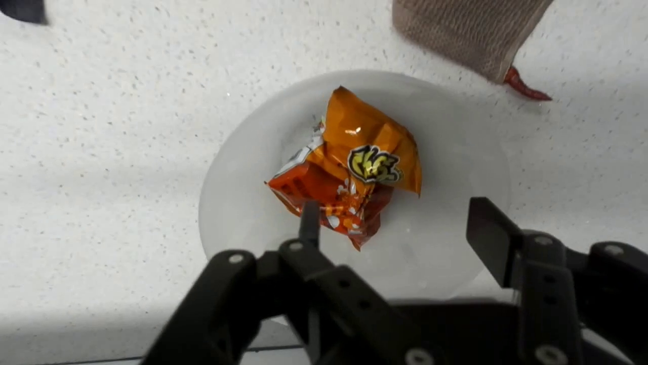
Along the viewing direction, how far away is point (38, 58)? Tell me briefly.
About 255 mm from the camera.
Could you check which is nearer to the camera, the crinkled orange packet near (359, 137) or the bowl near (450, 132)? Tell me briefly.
The closer one is the crinkled orange packet.
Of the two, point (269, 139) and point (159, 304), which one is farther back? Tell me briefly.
It's point (159, 304).
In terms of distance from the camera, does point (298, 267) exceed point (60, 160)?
No.
